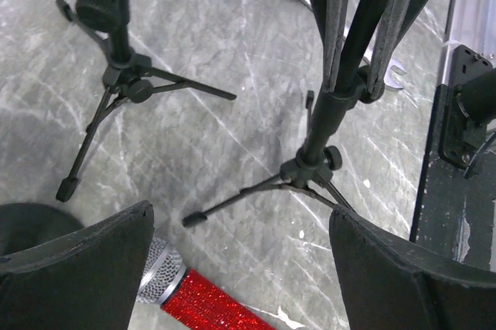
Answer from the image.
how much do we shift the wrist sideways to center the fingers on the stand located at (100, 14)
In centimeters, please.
That's 7.5cm to the left.
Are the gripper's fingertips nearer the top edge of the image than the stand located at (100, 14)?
No.
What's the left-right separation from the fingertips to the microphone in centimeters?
Maybe 5.6cm to the left.
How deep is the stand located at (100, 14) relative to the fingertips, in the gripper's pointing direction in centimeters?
Around 8.3cm to go.
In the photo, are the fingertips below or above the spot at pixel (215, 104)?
In the photo, the fingertips are below the spot at pixel (215, 104).
